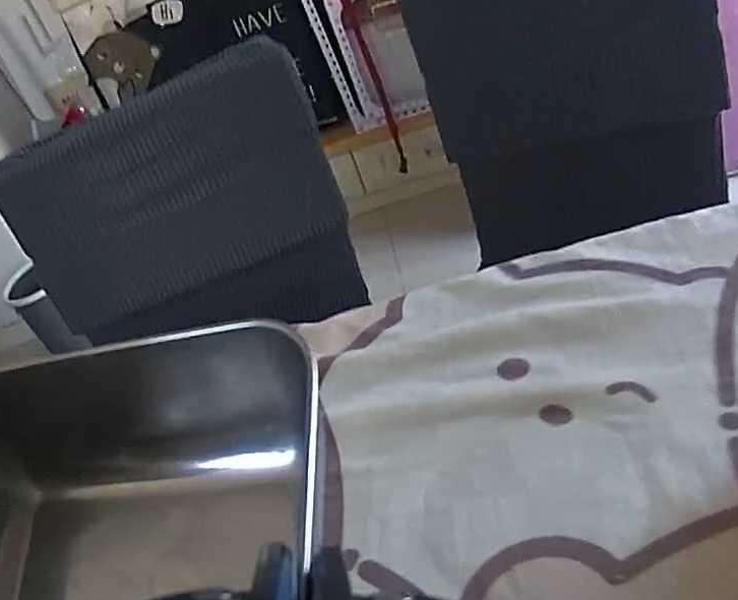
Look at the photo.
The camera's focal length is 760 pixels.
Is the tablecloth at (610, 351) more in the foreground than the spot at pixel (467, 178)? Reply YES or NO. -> YES
